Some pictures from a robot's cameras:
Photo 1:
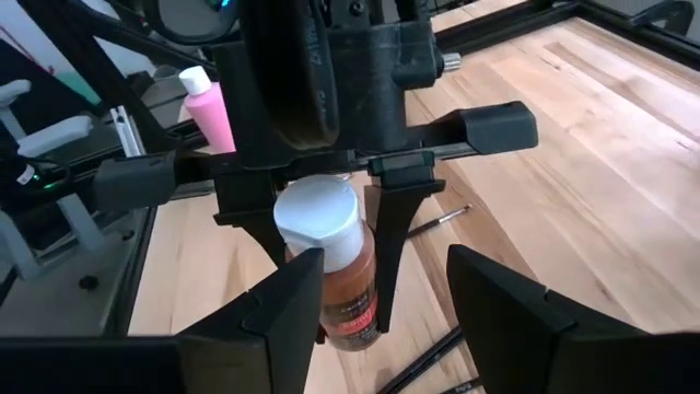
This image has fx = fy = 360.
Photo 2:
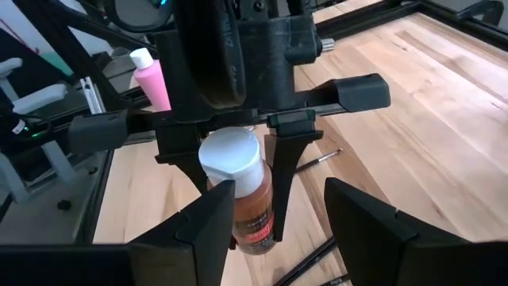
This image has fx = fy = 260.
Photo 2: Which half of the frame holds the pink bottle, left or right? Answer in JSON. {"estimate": "left"}
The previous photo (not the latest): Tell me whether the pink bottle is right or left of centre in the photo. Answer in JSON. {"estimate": "left"}
